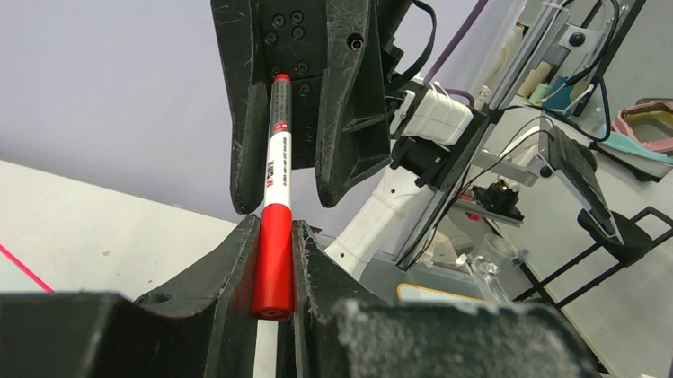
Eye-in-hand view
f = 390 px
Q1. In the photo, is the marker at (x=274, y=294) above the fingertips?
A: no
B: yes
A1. A

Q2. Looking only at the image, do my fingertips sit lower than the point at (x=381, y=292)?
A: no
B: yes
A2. A

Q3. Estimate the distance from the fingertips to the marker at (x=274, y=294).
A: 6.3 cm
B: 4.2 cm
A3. B

